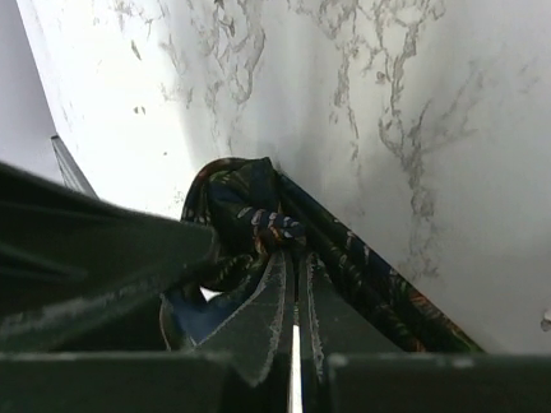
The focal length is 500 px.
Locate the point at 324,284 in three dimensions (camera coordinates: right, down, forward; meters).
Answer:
(0.011, 0.018, 0.114)

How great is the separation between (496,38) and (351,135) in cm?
4.7

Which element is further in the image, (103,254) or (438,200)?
(103,254)

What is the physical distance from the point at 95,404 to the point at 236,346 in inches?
1.94

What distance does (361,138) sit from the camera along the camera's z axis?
0.382 ft

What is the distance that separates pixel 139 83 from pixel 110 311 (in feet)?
0.520

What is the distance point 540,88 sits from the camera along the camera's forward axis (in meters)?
0.074

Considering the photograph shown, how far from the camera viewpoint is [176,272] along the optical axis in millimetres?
130

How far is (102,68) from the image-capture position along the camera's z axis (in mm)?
305

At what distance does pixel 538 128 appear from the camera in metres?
0.077

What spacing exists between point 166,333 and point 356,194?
0.071m

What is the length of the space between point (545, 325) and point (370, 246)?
0.048m

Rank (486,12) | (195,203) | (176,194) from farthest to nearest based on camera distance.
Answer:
1. (176,194)
2. (195,203)
3. (486,12)

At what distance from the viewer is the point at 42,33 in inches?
17.38

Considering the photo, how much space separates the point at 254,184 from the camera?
0.155 meters

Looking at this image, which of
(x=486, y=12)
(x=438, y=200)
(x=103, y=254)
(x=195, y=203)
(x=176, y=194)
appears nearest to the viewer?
(x=486, y=12)

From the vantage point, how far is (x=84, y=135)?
441 mm

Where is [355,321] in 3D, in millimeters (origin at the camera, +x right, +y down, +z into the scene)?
(15, 21, 92)

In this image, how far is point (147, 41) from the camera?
0.219 meters

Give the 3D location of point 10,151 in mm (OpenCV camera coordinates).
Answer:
(-324, -68, 628)

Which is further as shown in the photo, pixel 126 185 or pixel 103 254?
pixel 126 185

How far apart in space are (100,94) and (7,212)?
0.213 meters
